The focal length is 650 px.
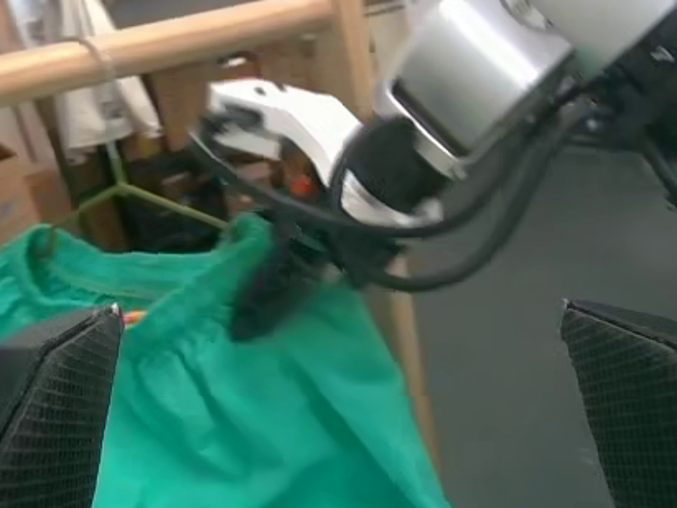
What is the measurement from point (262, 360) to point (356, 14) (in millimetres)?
191

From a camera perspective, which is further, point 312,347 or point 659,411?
point 312,347

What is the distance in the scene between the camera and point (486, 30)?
24.1 cm

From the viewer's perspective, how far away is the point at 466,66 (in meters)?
0.248

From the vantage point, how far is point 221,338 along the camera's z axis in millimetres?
339

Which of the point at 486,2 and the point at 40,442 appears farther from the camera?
the point at 486,2

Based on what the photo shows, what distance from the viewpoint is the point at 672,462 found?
0.255ft

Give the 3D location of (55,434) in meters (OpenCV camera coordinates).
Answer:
(-0.033, 0.021, 0.073)

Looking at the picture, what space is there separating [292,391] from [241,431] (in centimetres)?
3.3

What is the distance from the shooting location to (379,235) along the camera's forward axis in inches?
10.89

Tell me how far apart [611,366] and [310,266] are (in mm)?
213

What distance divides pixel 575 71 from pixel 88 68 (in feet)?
0.803

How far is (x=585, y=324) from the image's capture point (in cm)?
10.3

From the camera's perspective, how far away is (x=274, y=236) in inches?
11.88

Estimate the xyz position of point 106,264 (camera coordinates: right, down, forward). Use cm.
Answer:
(-14.0, 0.7, 38.3)

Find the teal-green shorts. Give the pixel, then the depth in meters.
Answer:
(241,444), 0.332 meters

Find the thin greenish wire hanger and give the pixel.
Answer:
[124, 188]

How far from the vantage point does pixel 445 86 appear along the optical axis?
260 millimetres

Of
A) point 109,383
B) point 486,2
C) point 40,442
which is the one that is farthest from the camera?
point 486,2
